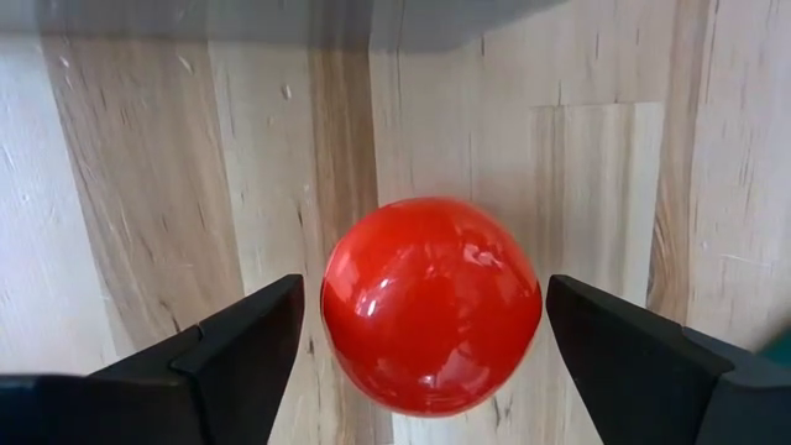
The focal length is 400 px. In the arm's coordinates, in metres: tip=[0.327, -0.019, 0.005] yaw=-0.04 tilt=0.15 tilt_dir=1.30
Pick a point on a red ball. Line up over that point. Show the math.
Red ball: pixel (430, 307)
Going straight down, the gripper lands at: (435, 296)
Offset right in the picture ≈ -0.004 m
Offset up in the picture ≈ 0.006 m (measured parallel to the ground, though from here the point appears below the landing spot)
Picture right, in the arm's axes = (cos(yaw), sin(yaw)) = (cos(-0.04), sin(-0.04)) = (0.999, -0.040)
Picture up, in the arm's axes = (-sin(yaw), cos(yaw)) = (0.040, 0.999)
Move = offset right × picture right + offset up × picture up = -0.004 × (0.999, -0.040) + 0.006 × (0.040, 0.999) = (-0.004, 0.006) m
Goal = tip + move = (0.327, -0.019) + (-0.004, 0.006) = (0.323, -0.013) m
Distance to move = √((-0.004)² + 0.006²) = 0.007 m
Lined up to begin with (within 0.02 m)? 0.007 < 0.02, so yes
